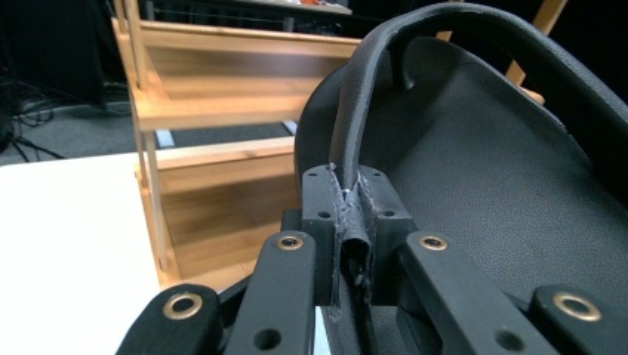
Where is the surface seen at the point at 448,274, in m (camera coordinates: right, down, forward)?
(0.027, 0.019, 0.064)

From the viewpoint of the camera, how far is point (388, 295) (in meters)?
0.083

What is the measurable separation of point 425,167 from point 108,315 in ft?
0.937

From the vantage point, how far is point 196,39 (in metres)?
0.337

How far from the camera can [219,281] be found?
1.016ft

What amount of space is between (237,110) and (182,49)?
14.1 centimetres

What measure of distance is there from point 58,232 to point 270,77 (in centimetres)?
27.4

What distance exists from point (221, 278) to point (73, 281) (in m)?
0.132

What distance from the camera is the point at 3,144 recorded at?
4.384 feet

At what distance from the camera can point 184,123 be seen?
192mm

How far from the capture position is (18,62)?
1577 millimetres

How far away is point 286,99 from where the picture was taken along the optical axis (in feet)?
0.778

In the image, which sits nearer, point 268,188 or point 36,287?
point 36,287

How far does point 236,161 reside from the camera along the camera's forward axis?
0.484 metres

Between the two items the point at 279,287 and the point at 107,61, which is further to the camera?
the point at 107,61

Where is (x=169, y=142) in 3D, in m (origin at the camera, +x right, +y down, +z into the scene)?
(-0.737, -0.179, 1.634)

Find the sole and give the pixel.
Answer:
[480,161]

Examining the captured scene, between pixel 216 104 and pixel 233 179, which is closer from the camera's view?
pixel 216 104
